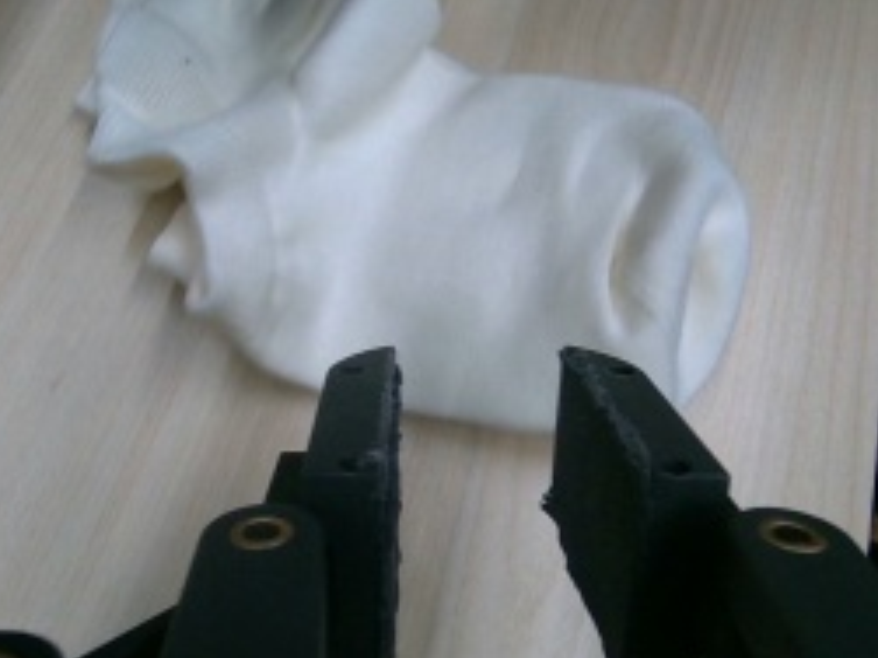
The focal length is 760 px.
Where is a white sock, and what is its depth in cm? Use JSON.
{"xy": [470, 218], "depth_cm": 17.3}
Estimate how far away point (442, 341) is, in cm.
16.3
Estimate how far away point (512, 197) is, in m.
0.17
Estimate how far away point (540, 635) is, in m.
0.15
